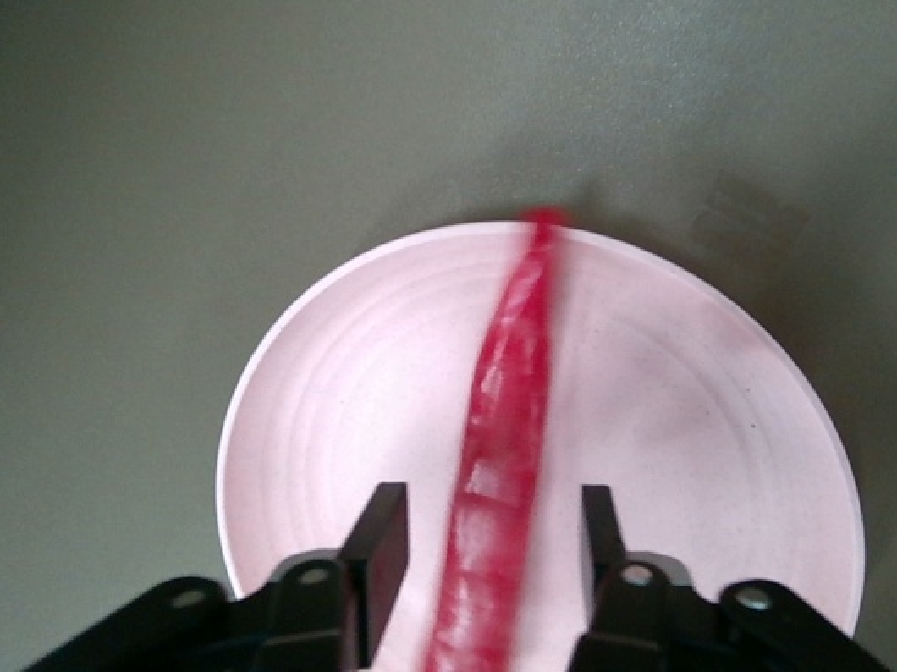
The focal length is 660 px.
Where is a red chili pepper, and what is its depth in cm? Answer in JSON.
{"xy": [513, 386], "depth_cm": 20.3}
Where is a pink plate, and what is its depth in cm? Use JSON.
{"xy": [698, 420], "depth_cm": 20.0}
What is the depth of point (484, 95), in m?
0.199
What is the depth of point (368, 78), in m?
0.204
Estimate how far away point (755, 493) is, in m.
0.201
